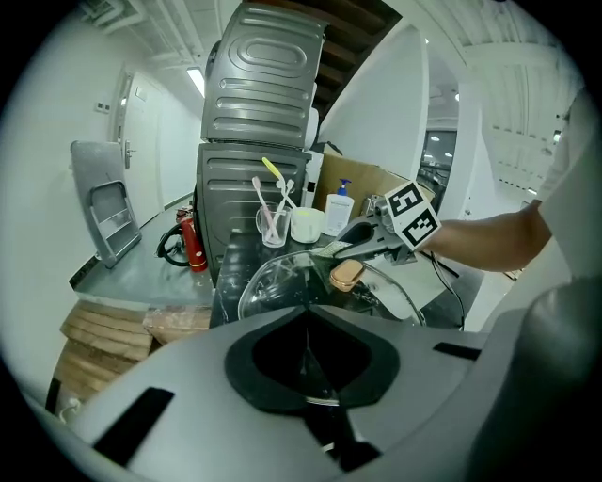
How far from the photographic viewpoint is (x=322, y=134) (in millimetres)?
2026

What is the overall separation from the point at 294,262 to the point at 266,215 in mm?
147

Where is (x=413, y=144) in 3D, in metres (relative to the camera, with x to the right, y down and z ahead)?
(0.834, -0.703, 0.790)

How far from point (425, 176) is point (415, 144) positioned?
1.366 ft

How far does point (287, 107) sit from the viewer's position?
1.670 feet

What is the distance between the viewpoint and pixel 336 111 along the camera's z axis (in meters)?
1.61

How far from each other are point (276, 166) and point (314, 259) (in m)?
0.50

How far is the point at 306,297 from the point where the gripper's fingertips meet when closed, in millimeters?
133

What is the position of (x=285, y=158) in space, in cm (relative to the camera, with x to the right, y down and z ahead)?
(-8.0, -37.6, 61.9)

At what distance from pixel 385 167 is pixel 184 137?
3671 mm

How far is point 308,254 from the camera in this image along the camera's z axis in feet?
1.18

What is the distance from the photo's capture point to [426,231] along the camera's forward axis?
0.589 ft

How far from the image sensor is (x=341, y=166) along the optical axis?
2.334 ft

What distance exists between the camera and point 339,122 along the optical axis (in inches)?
62.69

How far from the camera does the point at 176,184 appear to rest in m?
2.25

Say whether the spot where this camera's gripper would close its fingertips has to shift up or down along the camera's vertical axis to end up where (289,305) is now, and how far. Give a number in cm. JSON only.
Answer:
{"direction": "down", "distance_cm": 5.4}

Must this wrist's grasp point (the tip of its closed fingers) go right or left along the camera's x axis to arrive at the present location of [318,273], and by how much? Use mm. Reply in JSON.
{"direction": "right", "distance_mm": 26}

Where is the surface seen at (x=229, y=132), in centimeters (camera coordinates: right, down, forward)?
(-31.3, -45.1, 48.4)

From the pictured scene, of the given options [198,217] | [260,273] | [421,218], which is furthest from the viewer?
[198,217]

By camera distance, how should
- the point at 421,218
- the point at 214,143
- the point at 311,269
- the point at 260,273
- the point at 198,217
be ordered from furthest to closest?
the point at 198,217 > the point at 214,143 > the point at 311,269 > the point at 260,273 > the point at 421,218

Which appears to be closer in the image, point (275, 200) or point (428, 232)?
point (428, 232)

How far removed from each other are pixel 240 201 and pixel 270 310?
0.58 metres

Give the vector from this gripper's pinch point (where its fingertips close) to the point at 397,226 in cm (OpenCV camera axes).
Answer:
(13.2, -7.0, 7.6)

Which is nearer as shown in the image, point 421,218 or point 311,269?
point 421,218

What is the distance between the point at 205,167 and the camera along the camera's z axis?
521 millimetres

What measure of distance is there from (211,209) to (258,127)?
1.431ft

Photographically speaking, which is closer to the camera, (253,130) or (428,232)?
(428,232)
